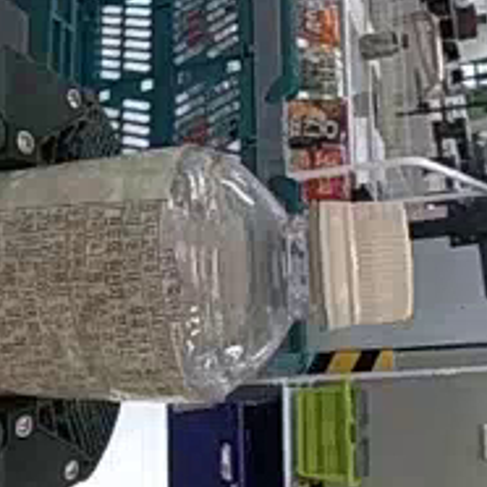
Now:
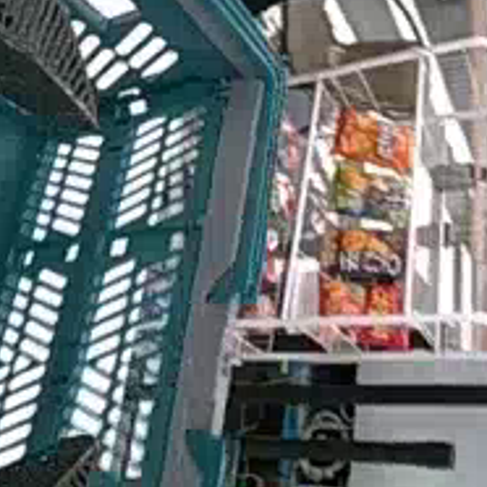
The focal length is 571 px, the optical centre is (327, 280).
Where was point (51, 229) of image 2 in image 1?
[123, 70]
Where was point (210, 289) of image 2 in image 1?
[267, 92]
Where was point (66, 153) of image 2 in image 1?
[119, 12]
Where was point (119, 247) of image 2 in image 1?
[183, 77]
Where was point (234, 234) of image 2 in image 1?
[277, 55]
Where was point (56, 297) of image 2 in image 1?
[143, 116]
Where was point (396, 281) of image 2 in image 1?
[334, 143]
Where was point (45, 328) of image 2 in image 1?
[140, 138]
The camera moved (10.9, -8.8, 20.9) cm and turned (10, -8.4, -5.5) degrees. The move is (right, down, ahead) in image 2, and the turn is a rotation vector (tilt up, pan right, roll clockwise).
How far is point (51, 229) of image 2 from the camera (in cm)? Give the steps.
Match in image 1: (123, 70)
Lens distortion: small
Corrected for the turn = (123, 70) rotated by (-10, 8.4, 5.5) degrees = (235, 170)
Shift in x = 235 - 51 = 184 px
Pixels from centre = 235 - 327 = -92 px
Depth = (focal length * move right - pixels from centre * move ahead) / shift = (571 * 10.9 - (-92) * 20.9) / 184 = (6223.9 - (-1922.8)) / 184 = 8146.7 / 184 = 44.3 cm
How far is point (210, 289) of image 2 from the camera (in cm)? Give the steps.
Match in image 1: (267, 92)
Lens distortion: small
Corrected for the turn = (267, 92) rotated by (-10, 8.4, 5.5) degrees = (365, 197)
Shift in x = 365 - 210 = 155 px
Pixels from centre = 365 - 327 = 38 px
Depth = (focal length * move right - pixels from centre * move ahead) / shift = (571 * 10.9 - 38 * 20.9) / 155 = (6223.9 - 794.2) / 155 = 5429.7 / 155 = 35.0 cm
